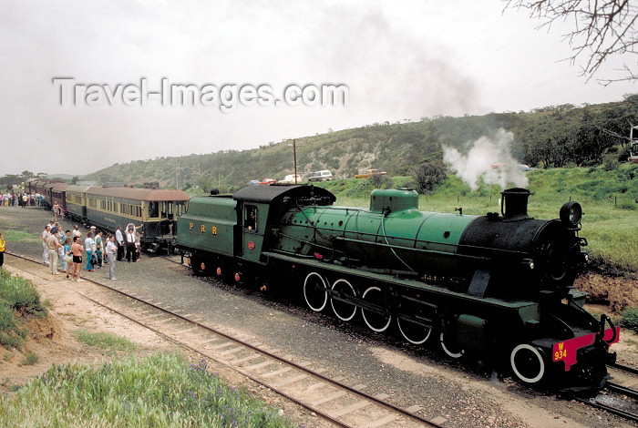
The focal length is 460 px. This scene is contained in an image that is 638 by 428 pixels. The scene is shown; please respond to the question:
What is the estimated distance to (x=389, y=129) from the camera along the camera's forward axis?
6919 centimetres

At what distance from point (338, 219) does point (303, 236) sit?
1346 millimetres

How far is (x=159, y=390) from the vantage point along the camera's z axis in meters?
5.83

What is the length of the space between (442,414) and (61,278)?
43.2 ft

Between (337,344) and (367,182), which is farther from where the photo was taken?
(367,182)

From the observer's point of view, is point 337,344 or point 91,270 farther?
point 91,270

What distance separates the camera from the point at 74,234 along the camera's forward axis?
1516 centimetres

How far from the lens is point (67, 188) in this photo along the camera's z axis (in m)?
33.1

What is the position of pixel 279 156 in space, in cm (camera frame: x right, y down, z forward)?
(-644, -940, 7438)

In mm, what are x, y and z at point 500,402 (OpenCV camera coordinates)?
(2761, 2872, 6953)

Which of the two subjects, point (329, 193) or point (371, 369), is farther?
point (329, 193)

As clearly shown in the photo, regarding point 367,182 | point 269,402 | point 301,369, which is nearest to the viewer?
point 269,402

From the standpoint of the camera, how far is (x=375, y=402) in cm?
691

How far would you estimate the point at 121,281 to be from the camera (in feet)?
48.6

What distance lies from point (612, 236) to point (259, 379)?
39.7 ft

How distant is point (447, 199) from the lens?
26.5m

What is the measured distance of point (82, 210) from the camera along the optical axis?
28875 mm

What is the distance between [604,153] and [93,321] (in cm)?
3364

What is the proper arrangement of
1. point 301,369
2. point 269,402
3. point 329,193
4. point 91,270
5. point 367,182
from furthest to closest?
point 367,182 → point 91,270 → point 329,193 → point 301,369 → point 269,402

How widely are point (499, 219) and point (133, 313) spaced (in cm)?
882

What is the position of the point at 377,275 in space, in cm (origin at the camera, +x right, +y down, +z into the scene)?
(126, 132, 980)

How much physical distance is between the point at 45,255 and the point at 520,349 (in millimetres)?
16387

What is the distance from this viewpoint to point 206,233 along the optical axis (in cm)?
1529
